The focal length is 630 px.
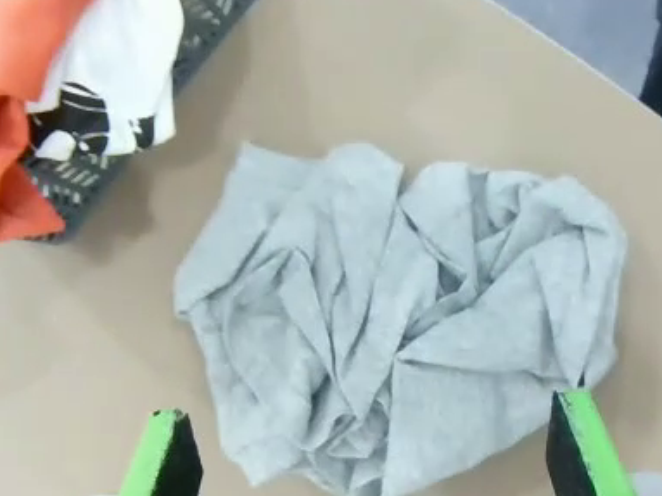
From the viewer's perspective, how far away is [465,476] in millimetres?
350

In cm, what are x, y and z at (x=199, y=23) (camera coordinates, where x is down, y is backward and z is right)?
(-15.1, -40.5, -9.1)

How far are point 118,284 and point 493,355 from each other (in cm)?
26.2

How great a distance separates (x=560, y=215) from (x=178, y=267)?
24.6 centimetres

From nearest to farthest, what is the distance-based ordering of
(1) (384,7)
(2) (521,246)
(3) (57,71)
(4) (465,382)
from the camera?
(3) (57,71), (4) (465,382), (2) (521,246), (1) (384,7)

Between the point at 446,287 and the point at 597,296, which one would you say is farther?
the point at 446,287

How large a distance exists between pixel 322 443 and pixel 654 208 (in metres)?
0.24

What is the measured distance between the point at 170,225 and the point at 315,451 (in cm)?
18.2

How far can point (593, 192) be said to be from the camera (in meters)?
0.36

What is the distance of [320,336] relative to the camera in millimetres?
347

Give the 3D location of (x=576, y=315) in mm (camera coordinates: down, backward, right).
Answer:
(35, -304, 125)

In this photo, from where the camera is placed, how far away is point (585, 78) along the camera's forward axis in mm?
369

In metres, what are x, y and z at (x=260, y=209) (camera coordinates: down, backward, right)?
(-0.023, -0.388, -0.044)

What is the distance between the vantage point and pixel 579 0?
1253 millimetres

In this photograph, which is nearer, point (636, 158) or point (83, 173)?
point (636, 158)

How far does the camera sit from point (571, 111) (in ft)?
1.21

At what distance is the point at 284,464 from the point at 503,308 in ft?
0.48

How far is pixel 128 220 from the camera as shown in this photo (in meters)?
0.43

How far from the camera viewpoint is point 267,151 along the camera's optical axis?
0.40 m

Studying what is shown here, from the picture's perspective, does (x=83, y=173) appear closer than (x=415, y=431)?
No

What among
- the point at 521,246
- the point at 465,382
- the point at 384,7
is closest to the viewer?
the point at 465,382

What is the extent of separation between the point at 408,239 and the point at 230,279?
11.3cm

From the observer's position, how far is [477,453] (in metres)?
0.32
